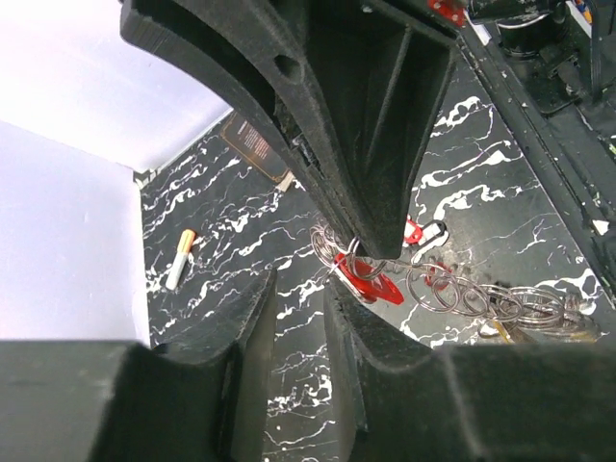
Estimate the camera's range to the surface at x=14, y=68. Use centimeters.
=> 62.2
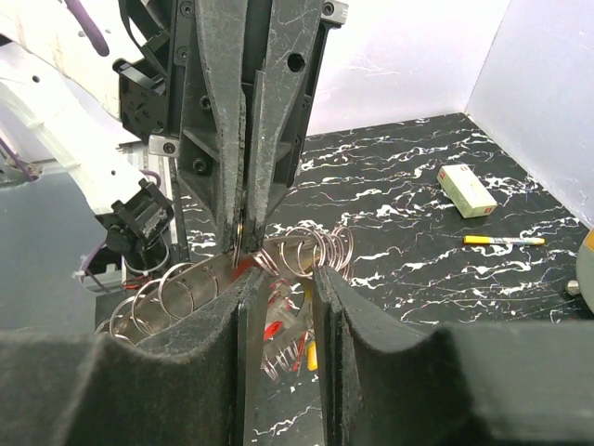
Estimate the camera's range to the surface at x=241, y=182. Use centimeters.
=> 13.2
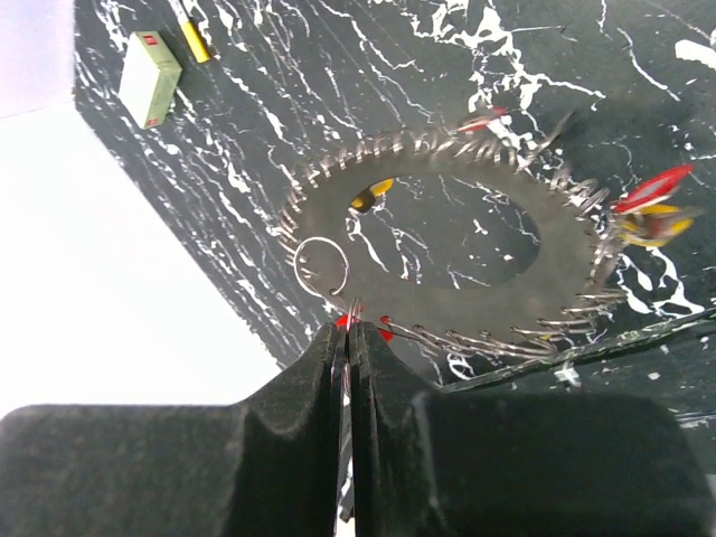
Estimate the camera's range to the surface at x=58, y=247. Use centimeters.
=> 69.8
